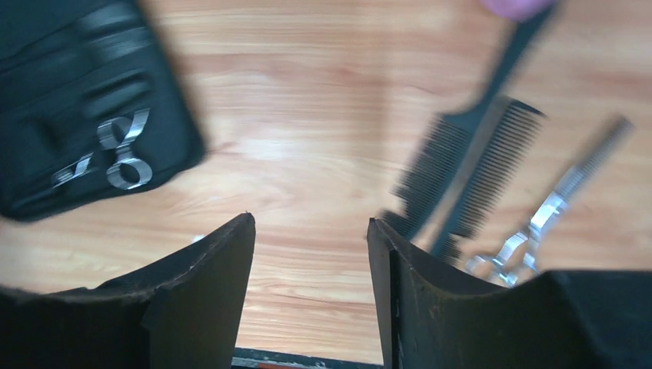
* **range to the black case at (87,72) from gripper tips:** 22.0 centimeters
